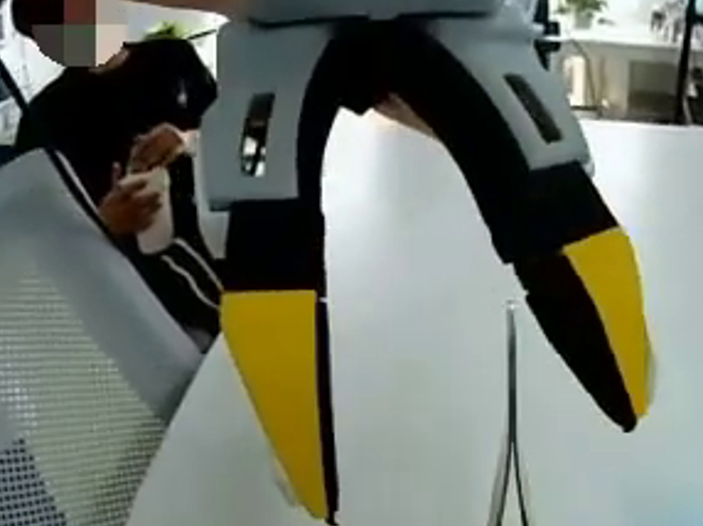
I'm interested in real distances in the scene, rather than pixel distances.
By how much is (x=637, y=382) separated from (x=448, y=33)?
109 millimetres

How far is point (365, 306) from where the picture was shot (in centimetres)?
31.9

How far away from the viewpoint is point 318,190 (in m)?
0.123

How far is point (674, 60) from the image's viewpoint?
164.1cm

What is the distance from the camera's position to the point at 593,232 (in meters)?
0.117

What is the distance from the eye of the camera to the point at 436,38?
0.454ft

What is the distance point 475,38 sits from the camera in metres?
0.140

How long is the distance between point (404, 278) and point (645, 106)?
2.607 metres

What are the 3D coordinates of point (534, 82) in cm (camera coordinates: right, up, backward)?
(4.9, 5.3, -13.7)

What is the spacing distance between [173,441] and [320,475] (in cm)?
17.7

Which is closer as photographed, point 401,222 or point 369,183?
point 401,222

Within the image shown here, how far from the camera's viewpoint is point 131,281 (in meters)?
0.284

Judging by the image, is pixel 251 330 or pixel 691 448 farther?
pixel 691 448

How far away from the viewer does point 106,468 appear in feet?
0.778

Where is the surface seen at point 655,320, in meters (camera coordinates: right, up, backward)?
(0.170, -0.031, -0.257)

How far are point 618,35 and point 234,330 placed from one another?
2503 mm

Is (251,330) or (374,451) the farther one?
(374,451)
